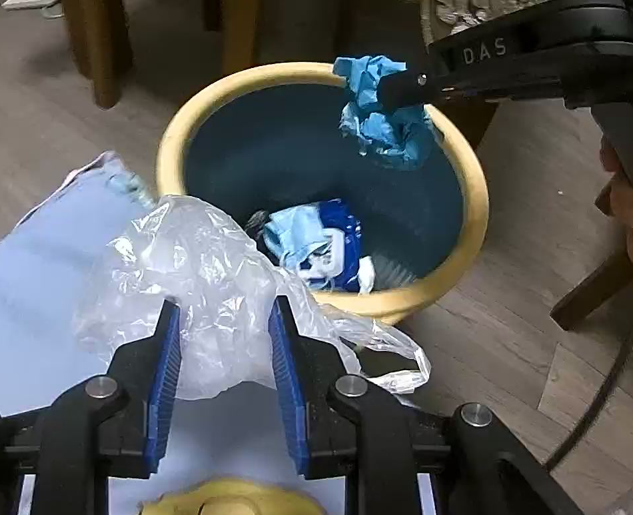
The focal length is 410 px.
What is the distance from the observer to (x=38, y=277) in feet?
0.773

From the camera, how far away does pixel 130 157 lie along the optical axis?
0.620 metres

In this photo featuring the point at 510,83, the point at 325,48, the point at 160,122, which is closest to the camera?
the point at 510,83

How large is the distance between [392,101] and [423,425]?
6.91 inches

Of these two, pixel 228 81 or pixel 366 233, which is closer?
pixel 228 81

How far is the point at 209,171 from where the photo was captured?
1.188 feet

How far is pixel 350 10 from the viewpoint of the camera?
2.337ft

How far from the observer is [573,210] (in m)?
0.728

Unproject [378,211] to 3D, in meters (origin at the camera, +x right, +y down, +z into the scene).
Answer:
(0.074, -0.053, 0.477)

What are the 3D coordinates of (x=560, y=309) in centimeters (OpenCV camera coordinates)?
(39.6, 9.2, 57.2)

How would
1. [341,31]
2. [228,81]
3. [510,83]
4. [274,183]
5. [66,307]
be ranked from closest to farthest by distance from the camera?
[510,83]
[66,307]
[228,81]
[274,183]
[341,31]

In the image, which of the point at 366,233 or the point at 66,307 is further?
the point at 366,233

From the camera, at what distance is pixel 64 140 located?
615mm

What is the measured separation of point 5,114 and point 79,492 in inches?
35.21

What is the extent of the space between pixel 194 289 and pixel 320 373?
0.063 meters

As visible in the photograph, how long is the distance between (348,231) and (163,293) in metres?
0.365

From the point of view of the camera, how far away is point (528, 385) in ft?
1.711

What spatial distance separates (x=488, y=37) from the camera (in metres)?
0.114

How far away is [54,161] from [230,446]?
611 millimetres

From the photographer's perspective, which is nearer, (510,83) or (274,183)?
(510,83)

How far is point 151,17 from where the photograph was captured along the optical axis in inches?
34.98

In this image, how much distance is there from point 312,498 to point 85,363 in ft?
0.518

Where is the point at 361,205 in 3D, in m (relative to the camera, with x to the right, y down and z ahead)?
(0.054, -0.061, 0.486)
